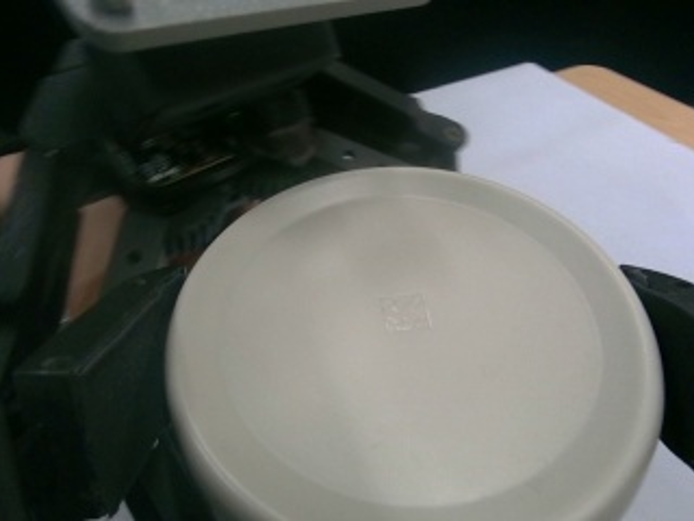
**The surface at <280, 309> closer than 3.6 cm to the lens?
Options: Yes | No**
No

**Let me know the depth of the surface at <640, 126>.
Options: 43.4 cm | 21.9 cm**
43.4 cm

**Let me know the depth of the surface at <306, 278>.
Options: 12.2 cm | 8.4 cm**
8.4 cm

